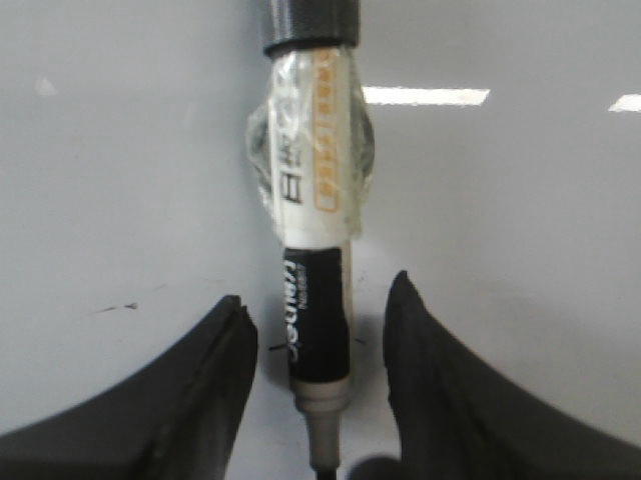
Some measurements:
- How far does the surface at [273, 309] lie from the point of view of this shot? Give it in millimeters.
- 132 millimeters.
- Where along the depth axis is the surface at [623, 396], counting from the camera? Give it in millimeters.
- 144 millimeters.
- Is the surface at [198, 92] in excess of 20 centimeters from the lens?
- No.
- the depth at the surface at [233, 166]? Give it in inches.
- 4.9 inches.
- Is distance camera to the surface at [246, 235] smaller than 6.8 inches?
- Yes.
